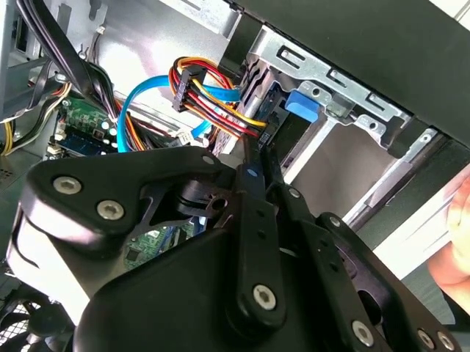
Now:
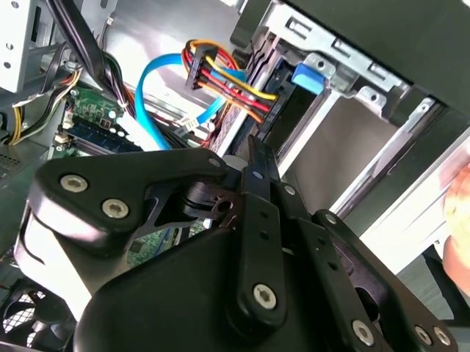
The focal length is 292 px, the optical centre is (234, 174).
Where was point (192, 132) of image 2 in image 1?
[188, 143]
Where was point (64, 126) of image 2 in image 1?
[57, 138]
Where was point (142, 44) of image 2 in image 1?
[136, 52]
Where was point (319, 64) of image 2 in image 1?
[314, 92]
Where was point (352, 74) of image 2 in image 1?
[349, 100]
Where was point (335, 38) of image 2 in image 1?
[331, 68]
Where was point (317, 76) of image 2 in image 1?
[312, 103]
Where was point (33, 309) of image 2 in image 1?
[27, 321]
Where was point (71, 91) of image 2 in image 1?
[63, 101]
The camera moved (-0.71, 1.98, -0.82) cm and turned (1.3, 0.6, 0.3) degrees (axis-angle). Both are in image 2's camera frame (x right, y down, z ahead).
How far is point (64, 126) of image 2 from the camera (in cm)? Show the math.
Same point in image 1: (57, 138)
Lens distortion: small
Without the rotation = (57, 138) rotated by (-1.3, -0.6, -0.3) degrees = (53, 145)
Disparity in y = 145 - 126 = 19 px
Pixels from centre = 145 - 174 = -29 px
Depth = (focal length * move down - pixels from centre * move ahead) / disparity = (292 * 1.98 - (-29) * (-0.82)) / 19 = (578.16 - 23.78) / 19 = 554.38 / 19 = 29.2 cm
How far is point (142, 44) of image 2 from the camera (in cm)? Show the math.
Same point in image 1: (136, 52)
Lens distortion: small
Without the rotation = (136, 52) rotated by (-1.3, -0.6, -0.3) degrees = (133, 60)
Disparity in y = 60 - 44 = 16 px
Pixels from centre = 60 - 174 = -114 px
Depth = (focal length * move down - pixels from centre * move ahead) / disparity = (292 * 1.98 - (-114) * (-0.82)) / 16 = (578.16 - 93.48) / 16 = 484.68 / 16 = 30.3 cm
